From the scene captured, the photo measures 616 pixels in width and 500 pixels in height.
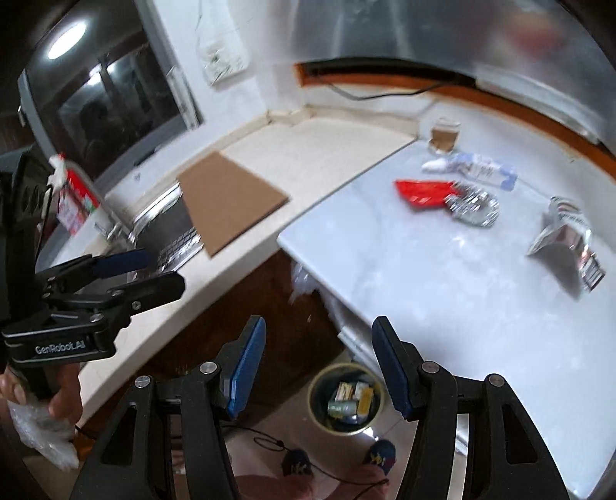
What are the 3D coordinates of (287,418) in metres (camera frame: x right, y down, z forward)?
(-0.119, 0.700, 0.905)

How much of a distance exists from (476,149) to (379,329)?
481 millimetres

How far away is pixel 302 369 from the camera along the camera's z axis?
32.65 inches

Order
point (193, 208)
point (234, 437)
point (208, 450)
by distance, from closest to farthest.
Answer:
1. point (208, 450)
2. point (193, 208)
3. point (234, 437)

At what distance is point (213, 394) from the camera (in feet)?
0.239

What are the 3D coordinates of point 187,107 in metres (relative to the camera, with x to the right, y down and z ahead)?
(-0.462, -0.576, 0.633)

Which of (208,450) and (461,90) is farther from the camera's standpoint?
(461,90)

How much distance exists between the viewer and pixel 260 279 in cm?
42.1

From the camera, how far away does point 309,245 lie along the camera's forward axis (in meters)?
0.339

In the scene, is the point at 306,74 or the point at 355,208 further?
the point at 306,74

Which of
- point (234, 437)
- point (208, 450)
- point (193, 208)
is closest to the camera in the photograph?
point (208, 450)

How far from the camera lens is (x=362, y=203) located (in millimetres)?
366

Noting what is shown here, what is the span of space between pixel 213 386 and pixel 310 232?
0.973 feet

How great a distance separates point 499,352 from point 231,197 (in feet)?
1.735

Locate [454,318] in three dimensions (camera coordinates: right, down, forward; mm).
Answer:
(154, 59, 222)

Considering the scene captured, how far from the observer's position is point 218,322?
426 mm

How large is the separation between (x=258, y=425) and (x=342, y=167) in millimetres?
1099

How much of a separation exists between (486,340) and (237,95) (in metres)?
0.995

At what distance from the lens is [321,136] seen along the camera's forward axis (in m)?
0.581

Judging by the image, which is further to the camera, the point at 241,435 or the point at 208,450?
the point at 241,435

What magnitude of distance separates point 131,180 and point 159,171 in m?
0.118

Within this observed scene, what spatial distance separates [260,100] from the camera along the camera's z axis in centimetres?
75.3

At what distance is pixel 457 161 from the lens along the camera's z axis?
13.57 inches
